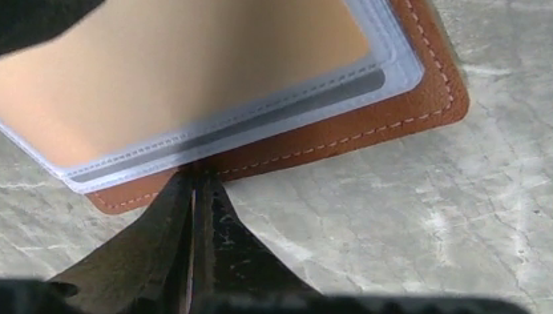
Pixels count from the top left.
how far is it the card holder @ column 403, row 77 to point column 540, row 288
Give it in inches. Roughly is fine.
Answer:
About 3 in.
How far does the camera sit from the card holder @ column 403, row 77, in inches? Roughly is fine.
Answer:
About 4 in.
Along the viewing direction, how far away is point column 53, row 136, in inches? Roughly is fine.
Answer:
About 5 in.
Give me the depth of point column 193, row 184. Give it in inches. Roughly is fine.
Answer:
About 5 in.
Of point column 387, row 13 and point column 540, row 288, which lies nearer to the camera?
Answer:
Point column 387, row 13.
